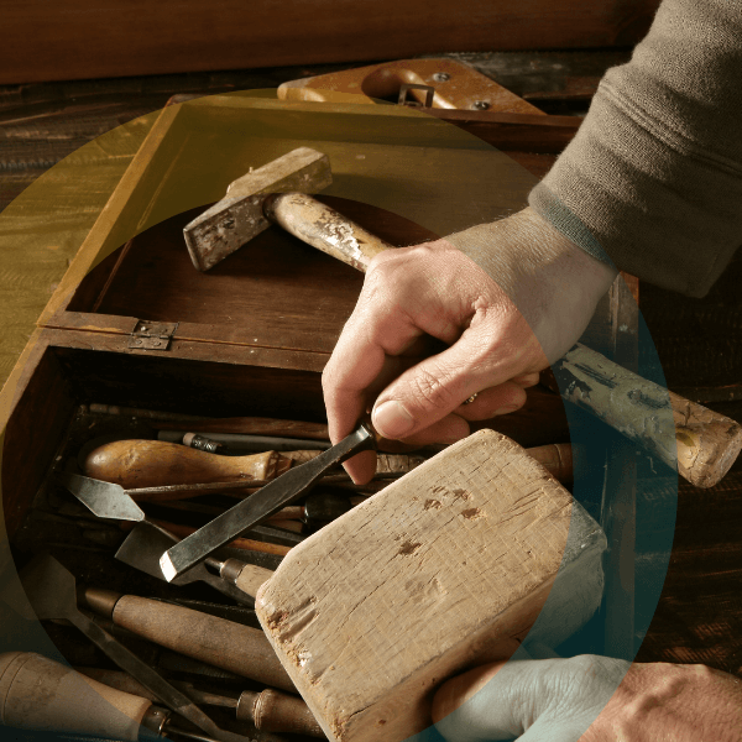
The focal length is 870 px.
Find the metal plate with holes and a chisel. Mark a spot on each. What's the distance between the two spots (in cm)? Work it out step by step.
Metal plate with holes: at (152, 335), depth: about 57.1 cm
Chisel: at (244, 705), depth: about 48.1 cm
Gap in the image plane: about 22.1 cm
Depth gap = 57.1 - 48.1 = 9.0 cm
Distance = sqrt(gap in the image plane^2 + depth gap^2) = sqrt(22.1^2 + 9.0^2) = 23.9 cm
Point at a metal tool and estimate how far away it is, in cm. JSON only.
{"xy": [261, 503], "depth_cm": 47.1}
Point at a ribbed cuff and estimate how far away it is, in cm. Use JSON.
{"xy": [565, 223], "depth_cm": 52.8}
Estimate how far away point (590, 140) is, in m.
0.53
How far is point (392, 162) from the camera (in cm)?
74.8
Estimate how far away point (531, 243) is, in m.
0.53
